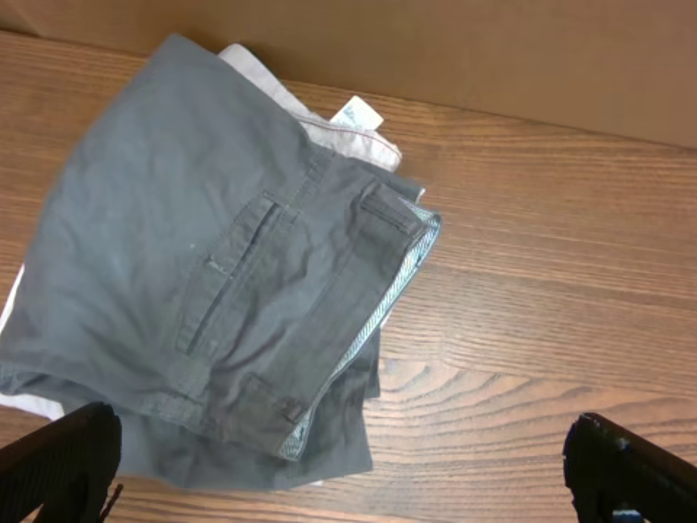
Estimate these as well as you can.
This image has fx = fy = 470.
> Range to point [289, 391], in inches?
12.2 in
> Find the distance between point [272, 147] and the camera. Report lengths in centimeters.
33.1 cm
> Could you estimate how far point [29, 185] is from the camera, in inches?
15.9 in
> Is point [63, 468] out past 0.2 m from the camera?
nope
